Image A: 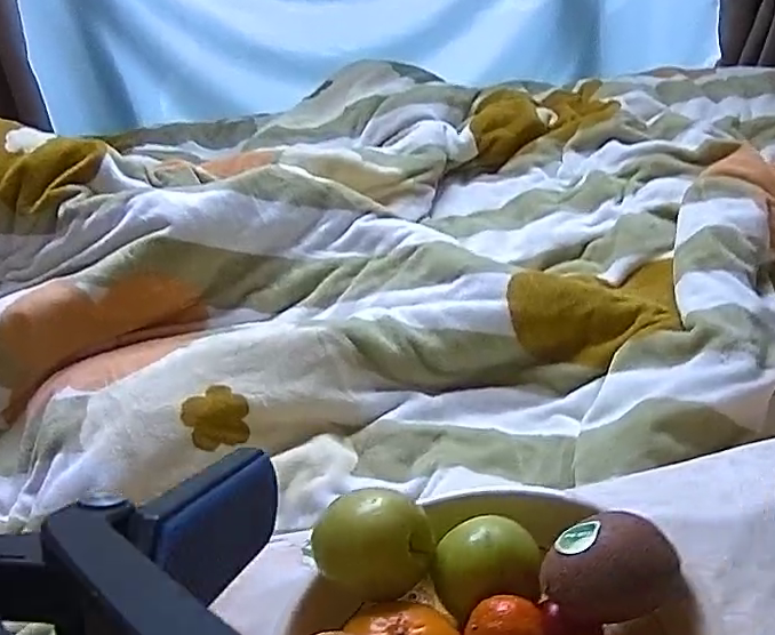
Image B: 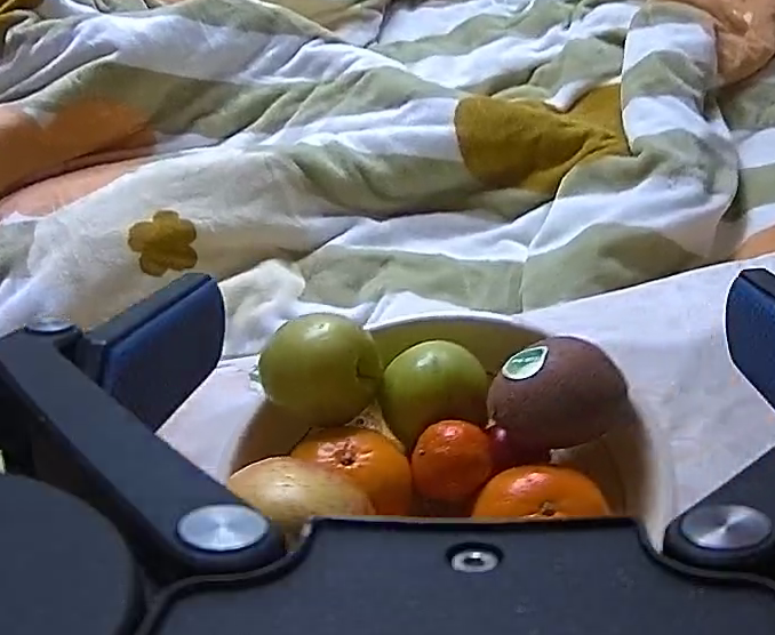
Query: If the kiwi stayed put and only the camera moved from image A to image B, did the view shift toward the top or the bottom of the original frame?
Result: The bottom.
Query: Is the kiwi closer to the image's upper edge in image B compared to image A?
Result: Yes.
